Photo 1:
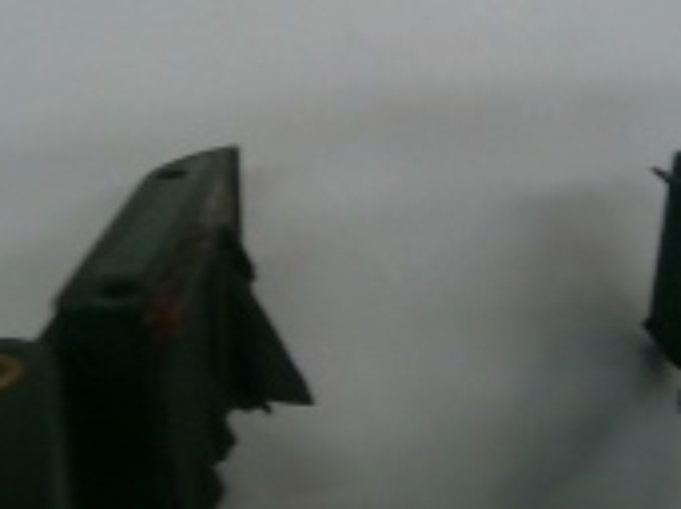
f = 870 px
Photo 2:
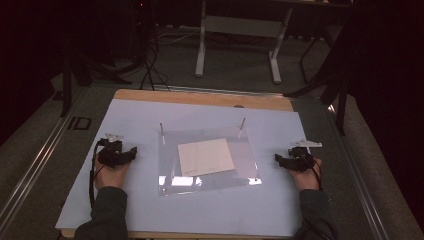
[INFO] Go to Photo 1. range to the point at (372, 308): 13 centimeters.
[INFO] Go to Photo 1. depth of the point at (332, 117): 14 centimeters.
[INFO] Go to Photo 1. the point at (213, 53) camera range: 15 centimeters.
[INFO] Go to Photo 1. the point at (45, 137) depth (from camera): 14 centimeters.
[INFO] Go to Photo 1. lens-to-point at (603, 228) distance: 13 centimeters.
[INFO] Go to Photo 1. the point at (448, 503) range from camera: 12 centimeters.
